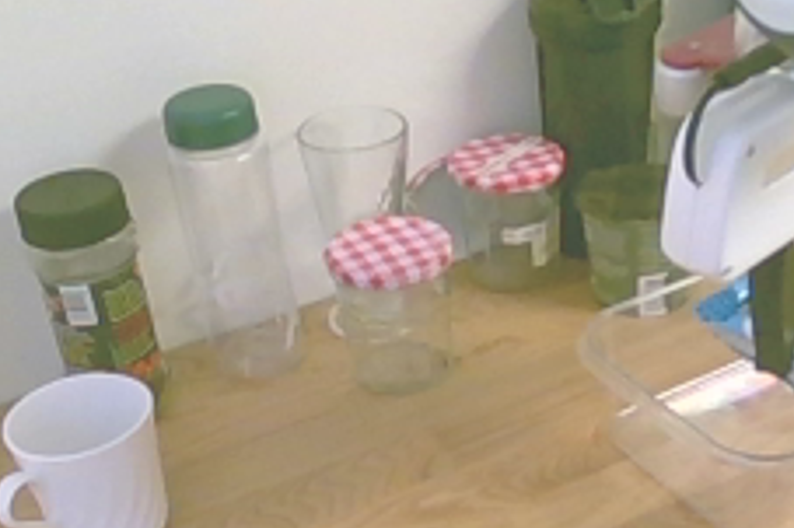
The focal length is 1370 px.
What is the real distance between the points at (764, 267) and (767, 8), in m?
0.224
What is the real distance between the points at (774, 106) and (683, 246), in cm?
7.1
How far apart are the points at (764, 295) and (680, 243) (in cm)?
10.1
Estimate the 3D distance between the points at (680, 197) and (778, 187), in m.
0.048
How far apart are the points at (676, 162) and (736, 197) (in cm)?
3.1
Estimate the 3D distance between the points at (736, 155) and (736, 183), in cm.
1.3
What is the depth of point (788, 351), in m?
0.711
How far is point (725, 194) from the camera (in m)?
0.588
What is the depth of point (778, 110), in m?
0.590
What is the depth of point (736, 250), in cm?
61.1
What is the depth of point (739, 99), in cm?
58.8
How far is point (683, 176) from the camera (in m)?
0.599
